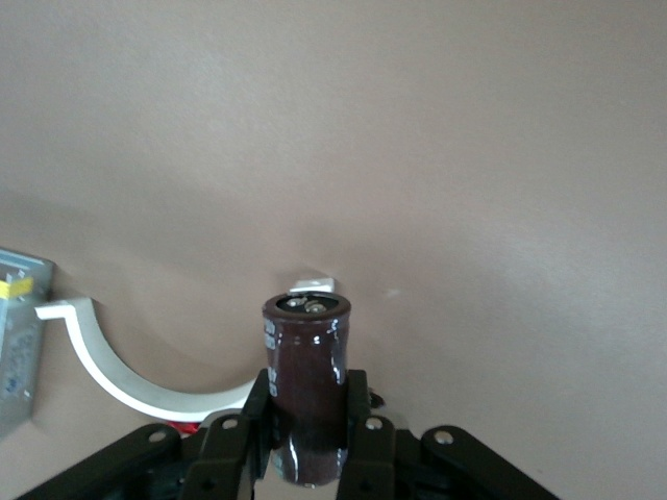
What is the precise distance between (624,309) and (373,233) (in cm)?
18.7

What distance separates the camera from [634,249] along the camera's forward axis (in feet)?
0.91

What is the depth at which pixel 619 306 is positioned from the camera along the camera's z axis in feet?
0.93

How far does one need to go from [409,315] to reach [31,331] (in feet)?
0.87

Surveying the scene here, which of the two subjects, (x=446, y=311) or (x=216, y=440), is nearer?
(x=216, y=440)

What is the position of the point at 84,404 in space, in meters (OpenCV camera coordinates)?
(-0.191, 0.114, 0.303)

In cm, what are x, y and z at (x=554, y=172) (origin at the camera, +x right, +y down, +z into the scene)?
(14.5, -5.5, 26.8)

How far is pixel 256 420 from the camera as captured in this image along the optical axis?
12.5 cm

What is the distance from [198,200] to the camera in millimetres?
274

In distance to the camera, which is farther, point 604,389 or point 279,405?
point 604,389

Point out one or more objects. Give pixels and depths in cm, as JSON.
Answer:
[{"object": "dark brown capacitor", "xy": [304, 355], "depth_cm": 12.5}]

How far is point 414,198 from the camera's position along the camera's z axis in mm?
272

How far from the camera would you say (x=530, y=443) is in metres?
0.30

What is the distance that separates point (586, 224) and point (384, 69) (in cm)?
17.2

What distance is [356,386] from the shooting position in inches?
5.71

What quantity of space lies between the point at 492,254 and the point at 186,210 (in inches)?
8.37

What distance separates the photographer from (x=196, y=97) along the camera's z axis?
0.26 metres

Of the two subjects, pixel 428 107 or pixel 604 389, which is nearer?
pixel 428 107
